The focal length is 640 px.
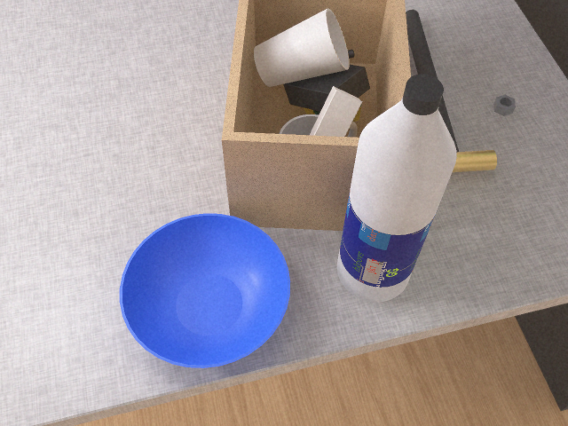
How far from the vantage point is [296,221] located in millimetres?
784

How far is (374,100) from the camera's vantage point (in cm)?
91.0

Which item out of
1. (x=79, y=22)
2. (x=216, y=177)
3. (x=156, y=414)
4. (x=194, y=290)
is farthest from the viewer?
(x=156, y=414)

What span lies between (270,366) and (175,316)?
123mm

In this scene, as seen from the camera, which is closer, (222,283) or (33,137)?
(222,283)

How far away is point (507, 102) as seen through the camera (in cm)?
90.7

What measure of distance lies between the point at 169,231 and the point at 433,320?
322 millimetres

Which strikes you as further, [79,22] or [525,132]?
[79,22]

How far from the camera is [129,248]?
78.0 cm

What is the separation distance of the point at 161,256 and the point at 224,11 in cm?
45.9

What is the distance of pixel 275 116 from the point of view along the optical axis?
0.892 metres

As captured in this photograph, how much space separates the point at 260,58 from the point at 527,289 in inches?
16.74

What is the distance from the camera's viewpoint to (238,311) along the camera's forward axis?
0.734m

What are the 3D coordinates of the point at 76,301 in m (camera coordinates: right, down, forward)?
(-0.240, 0.102, 0.743)

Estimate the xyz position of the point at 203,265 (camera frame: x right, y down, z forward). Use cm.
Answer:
(-9.6, 6.3, 76.3)

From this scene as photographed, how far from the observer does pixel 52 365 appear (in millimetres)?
702

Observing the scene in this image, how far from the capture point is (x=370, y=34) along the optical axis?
90.1cm
